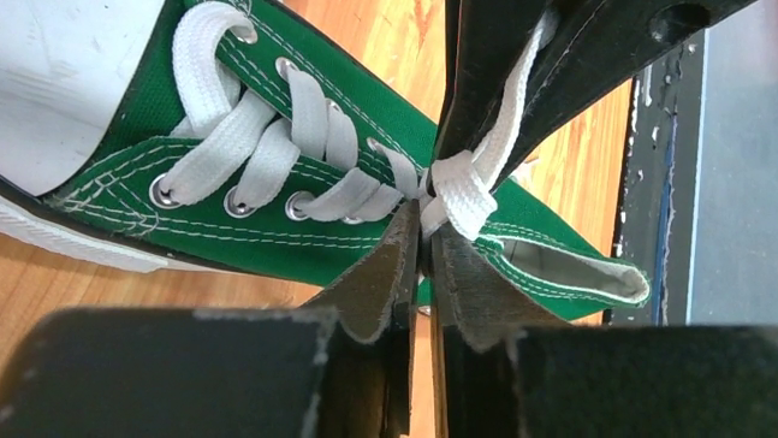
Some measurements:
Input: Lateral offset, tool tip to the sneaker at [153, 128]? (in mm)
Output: Left by 64 millimeters.
